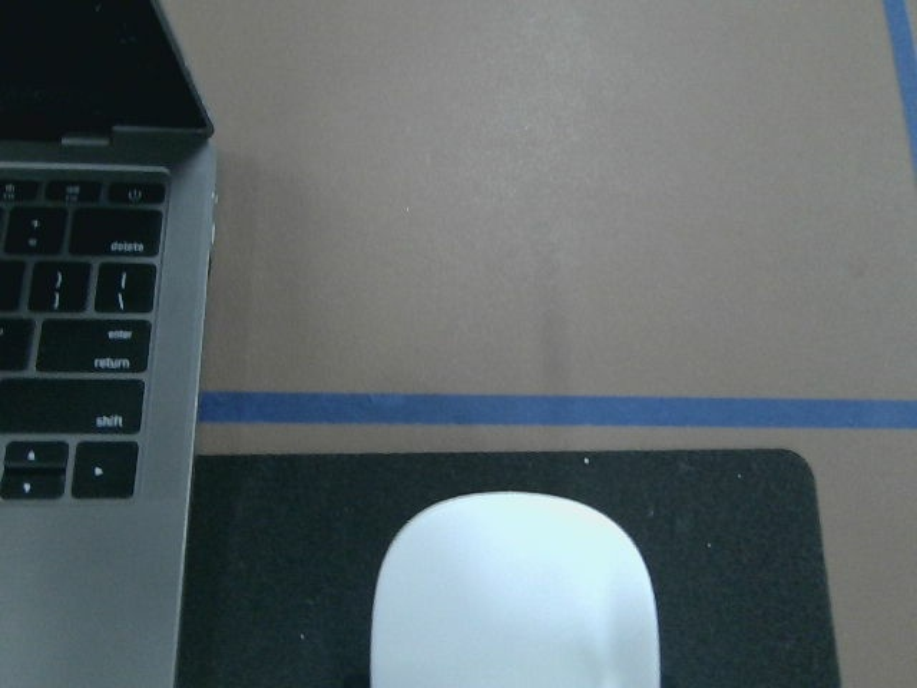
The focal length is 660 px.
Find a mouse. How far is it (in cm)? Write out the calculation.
Position in the image: (516, 595)
Edge pixels: (376, 589), (652, 589)
Size in the image = 652 − 376 = 276 px
Physical size ≈ 6.8 cm
Distance = focal length × physical size ÷ size in the image = 660 × 6.8 ÷ 276 = 16.3 cm
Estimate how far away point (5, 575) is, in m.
0.182
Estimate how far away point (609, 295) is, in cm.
22.6
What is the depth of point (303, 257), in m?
0.219
